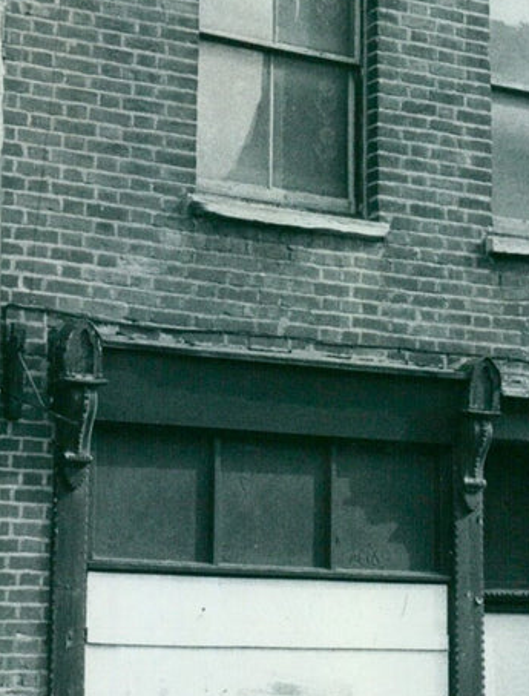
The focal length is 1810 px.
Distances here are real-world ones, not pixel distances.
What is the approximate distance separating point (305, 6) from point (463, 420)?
2.72 meters

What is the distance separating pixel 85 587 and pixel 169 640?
610 millimetres

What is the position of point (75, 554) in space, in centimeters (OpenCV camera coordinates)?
(-101, 110, 974)

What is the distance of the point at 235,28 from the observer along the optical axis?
35.5 ft

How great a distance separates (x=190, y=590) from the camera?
10.1 meters

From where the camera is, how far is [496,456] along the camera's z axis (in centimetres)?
1136

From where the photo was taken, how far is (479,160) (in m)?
11.3

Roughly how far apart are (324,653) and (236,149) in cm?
301

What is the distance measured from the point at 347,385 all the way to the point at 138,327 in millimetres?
1383

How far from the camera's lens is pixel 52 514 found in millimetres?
9730

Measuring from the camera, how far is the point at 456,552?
35.6ft

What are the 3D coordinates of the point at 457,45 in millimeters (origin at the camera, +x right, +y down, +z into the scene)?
(1221, -1915, 11362)

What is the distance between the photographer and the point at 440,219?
36.5 feet

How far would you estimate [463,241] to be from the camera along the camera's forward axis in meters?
11.2

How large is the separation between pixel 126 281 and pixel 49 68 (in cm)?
125

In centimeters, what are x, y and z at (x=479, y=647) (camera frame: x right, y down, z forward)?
(129, 180, 1079)

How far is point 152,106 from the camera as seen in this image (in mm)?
10311

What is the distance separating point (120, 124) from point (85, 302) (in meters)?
1.05
